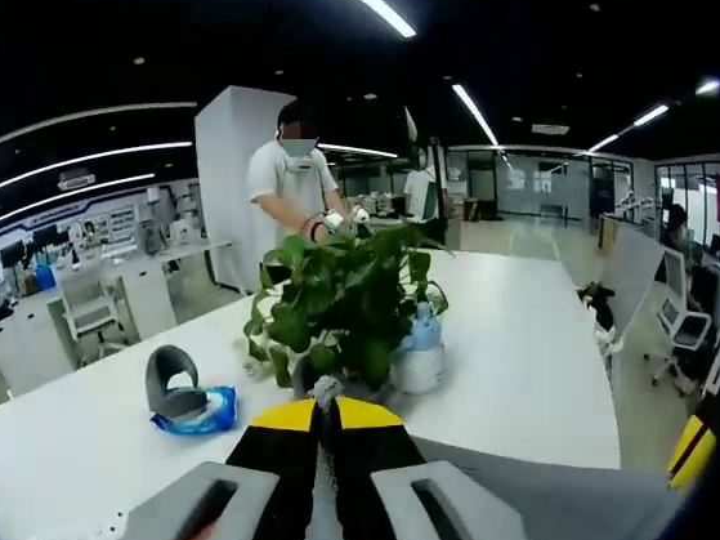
<question>Need depth of the spot at (349, 303) from the camera. Say it as you would aloud.</question>
<answer>Thirty-nine centimetres.</answer>
<question>Check whether the distance from the camera to the spot at (365, 327) is below 19 centimetres. Answer yes or no.</question>
<answer>No.</answer>
<question>Kindly provide the distance between the spot at (365, 327) and the spot at (472, 159). Say it as you would aloud.</question>
<answer>Six hundred fifty-four centimetres.</answer>
<question>Estimate the camera's range to the spot at (245, 289). Say it as you would aloud.</question>
<answer>Two hundred ninety centimetres.</answer>
<question>How much distance lies between the spot at (162, 304) and the spot at (349, 303), point to point? Say it as you would aloud.</question>
<answer>Two hundred thirty-eight centimetres.</answer>
<question>From the camera's point of view, is the spot at (300, 222) or the spot at (472, 159) farther away?</question>
<answer>The spot at (472, 159).</answer>
<question>Which is the closer of the two, the spot at (162, 304) or the spot at (470, 112)?</question>
<answer>The spot at (162, 304).</answer>
